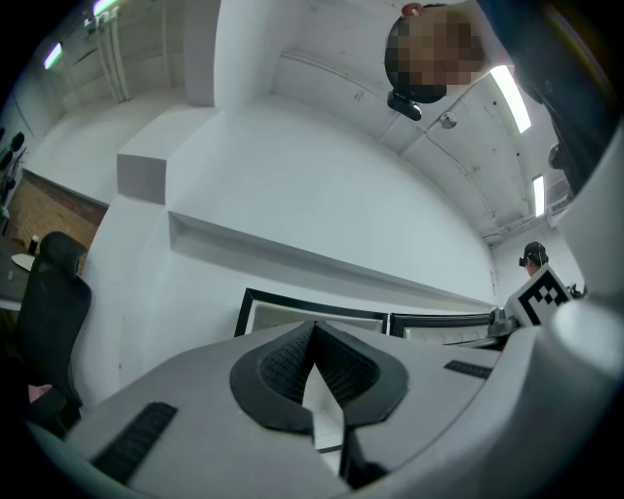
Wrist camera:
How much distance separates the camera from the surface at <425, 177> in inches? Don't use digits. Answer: Sixty-three inches.
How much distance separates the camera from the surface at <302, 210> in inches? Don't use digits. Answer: Twenty-nine inches.
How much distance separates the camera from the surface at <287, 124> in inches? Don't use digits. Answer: Thirty-eight inches.
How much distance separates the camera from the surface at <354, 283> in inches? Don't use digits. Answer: Thirty-five inches.
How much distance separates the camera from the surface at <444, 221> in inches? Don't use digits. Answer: Fifty-four inches.
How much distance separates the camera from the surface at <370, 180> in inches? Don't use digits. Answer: Forty-two inches.
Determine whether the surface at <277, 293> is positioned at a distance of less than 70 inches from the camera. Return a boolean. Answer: True
